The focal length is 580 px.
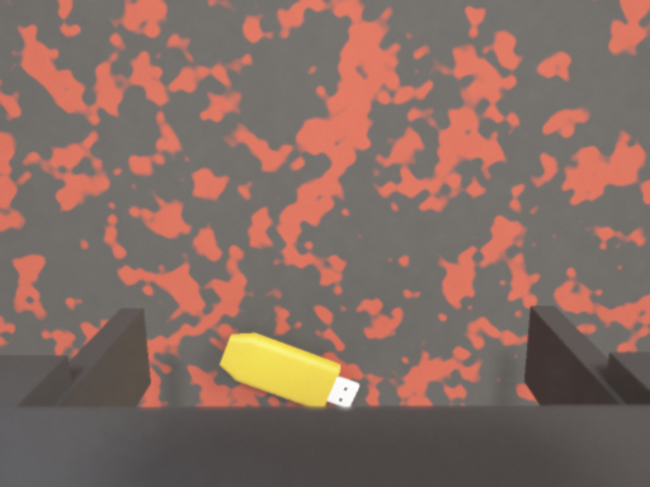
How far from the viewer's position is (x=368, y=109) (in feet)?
0.48

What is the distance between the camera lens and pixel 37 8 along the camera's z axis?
14.0 cm

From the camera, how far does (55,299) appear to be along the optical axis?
0.16m

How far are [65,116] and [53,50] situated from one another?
0.63 inches

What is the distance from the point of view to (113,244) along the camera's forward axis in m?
0.16

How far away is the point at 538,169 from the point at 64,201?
0.410ft

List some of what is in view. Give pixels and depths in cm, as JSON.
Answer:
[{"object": "plug", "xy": [286, 370], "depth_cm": 15.9}]

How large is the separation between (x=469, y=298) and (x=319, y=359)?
45mm

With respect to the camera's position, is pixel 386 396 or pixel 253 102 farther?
pixel 386 396

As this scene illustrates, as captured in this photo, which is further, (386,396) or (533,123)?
(386,396)

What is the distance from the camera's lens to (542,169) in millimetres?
149

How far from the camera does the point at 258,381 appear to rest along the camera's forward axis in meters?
0.16

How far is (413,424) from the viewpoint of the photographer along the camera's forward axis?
64 mm

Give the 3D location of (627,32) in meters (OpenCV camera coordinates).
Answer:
(0.074, -0.051, 0.140)

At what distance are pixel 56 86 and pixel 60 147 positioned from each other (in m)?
0.01

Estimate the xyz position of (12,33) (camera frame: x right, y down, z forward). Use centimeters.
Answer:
(-7.7, -5.2, 14.2)

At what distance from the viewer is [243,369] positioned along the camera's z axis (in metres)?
0.16
